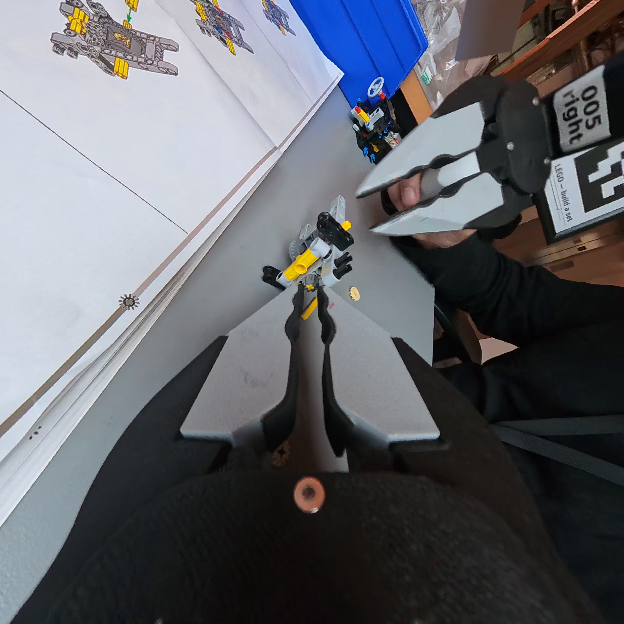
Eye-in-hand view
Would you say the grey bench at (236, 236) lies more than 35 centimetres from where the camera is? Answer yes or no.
No.
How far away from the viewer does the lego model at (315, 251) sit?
13.7 centimetres.
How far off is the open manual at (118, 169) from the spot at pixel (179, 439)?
11.7 centimetres.
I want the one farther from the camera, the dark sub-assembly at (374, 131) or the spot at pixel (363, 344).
The dark sub-assembly at (374, 131).
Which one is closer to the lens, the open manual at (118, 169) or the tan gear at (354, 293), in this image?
The open manual.
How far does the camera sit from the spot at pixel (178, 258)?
11.7 centimetres.
